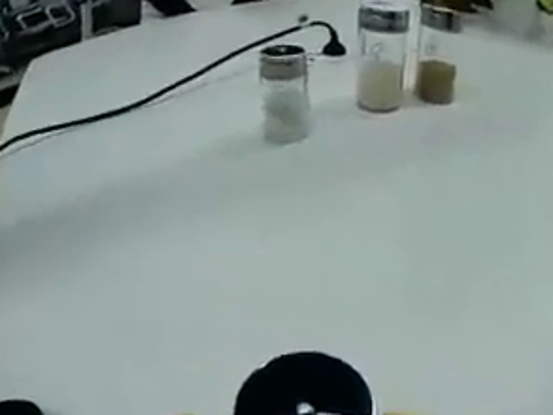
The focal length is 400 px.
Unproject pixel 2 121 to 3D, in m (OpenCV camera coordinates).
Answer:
(-2.144, -0.723, 2.528)

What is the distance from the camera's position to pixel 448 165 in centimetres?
35.6

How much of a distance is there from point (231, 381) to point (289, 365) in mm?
97

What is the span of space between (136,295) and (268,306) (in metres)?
0.092

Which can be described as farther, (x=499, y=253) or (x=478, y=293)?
(x=499, y=253)

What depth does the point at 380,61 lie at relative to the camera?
409 mm

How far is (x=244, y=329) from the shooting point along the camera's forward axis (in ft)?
0.753

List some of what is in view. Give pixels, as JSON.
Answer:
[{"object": "black cable", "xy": [131, 106]}]

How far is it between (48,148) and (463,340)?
1.599ft

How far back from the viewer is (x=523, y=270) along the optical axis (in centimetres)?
24.8

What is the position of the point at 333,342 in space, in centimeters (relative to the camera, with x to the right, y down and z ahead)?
(3.3, 7.8, 21.9)

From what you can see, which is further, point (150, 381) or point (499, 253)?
point (499, 253)

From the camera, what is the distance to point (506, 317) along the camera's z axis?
22.0cm

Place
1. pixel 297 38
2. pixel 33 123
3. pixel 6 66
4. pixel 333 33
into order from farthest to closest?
1. pixel 6 66
2. pixel 297 38
3. pixel 333 33
4. pixel 33 123

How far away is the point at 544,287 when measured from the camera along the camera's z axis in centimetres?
23.4

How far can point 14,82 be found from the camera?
3254mm

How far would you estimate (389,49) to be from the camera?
0.398m

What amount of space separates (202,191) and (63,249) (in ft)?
0.429
